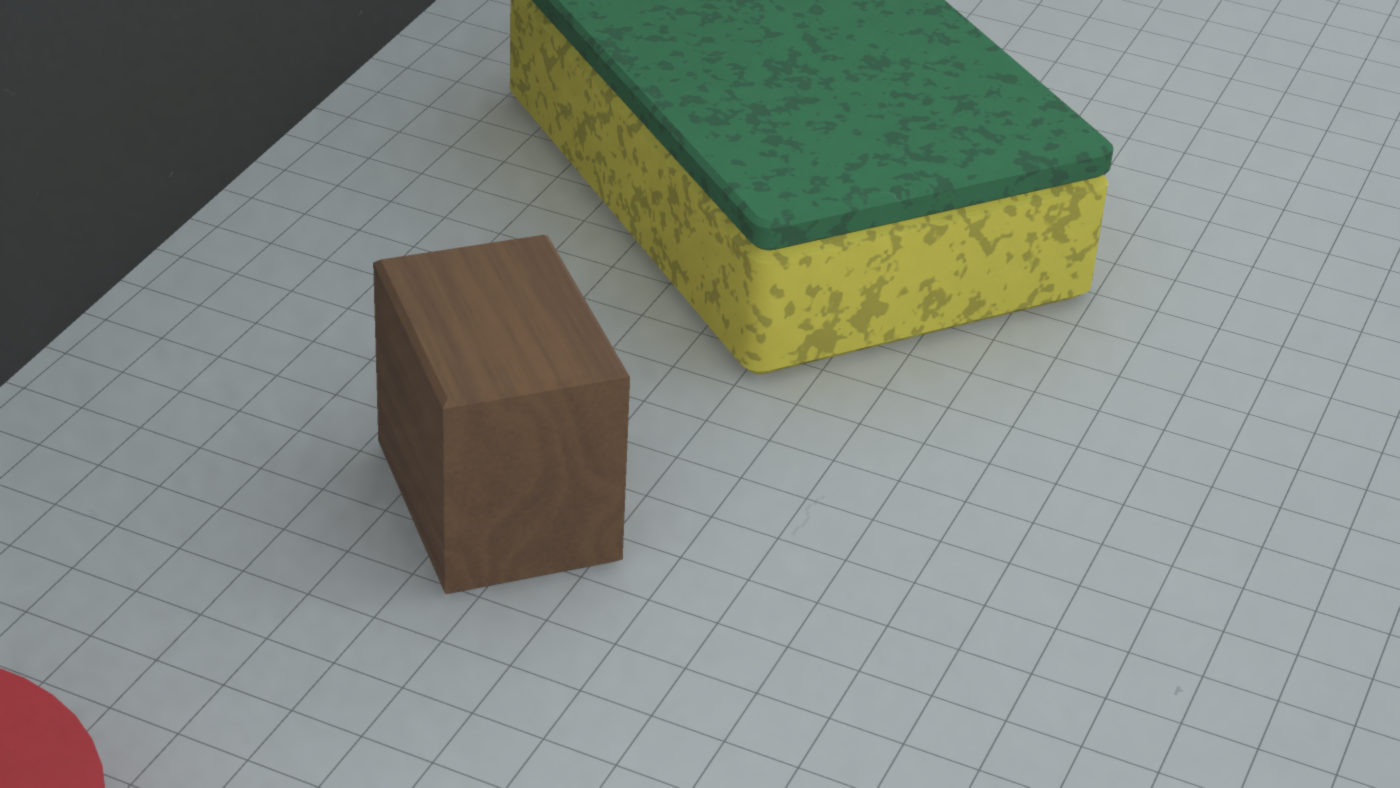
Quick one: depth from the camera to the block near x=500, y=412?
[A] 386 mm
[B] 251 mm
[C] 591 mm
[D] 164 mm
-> [A] 386 mm
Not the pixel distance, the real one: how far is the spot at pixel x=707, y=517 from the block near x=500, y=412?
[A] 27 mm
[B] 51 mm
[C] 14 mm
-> [B] 51 mm
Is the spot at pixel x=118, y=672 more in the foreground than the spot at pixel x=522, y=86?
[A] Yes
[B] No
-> [A] Yes
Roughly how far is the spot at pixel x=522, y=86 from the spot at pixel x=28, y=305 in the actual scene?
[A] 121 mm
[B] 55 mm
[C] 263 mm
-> [A] 121 mm
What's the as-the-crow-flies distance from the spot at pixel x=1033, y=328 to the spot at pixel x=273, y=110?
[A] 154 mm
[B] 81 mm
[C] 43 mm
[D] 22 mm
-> [A] 154 mm
